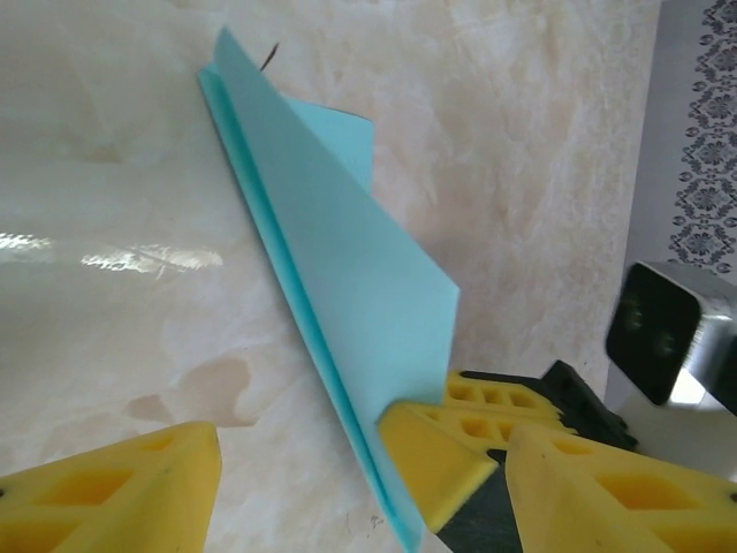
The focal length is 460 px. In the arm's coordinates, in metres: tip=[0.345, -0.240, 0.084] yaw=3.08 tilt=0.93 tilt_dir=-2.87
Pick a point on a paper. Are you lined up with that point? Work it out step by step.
Paper: at (372, 302)
Where the gripper would land if lowered straight down: (185, 367)
Gap right in the picture ≈ 0.040 m
Gap up in the picture ≈ 0.019 m
Picture right, in the arm's axes = (cos(yaw), sin(yaw)) = (cos(3.08), sin(3.08)) = (-0.998, 0.062)
Picture up, in the arm's axes = (-sin(yaw), cos(yaw)) = (-0.062, -0.998)
Move = gap right × picture right + gap up × picture up = 0.040 × (-0.998, 0.062) + 0.019 × (-0.062, -0.998) = (-0.041, -0.016) m
New position = tip + move = (0.345, -0.240) + (-0.041, -0.016) = (0.304, -0.256) m
Length of the move = √((-0.041)² + (-0.016)²) = 0.044 m
Lined up (within 0.02 m)? 0.044 ≥ 0.02, so no
